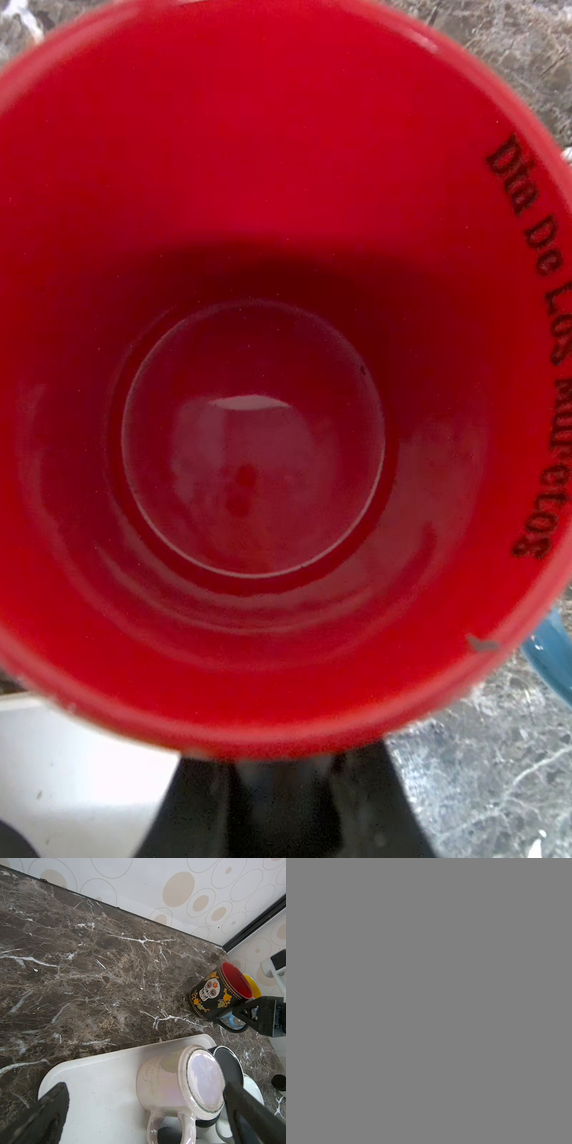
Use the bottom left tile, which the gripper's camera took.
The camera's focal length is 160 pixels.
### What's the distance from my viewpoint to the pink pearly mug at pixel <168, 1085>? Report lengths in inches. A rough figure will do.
8

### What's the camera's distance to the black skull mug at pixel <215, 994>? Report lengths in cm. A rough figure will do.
37

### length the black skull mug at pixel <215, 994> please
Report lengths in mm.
147

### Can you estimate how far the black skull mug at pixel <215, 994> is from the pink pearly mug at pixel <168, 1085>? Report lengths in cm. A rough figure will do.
24

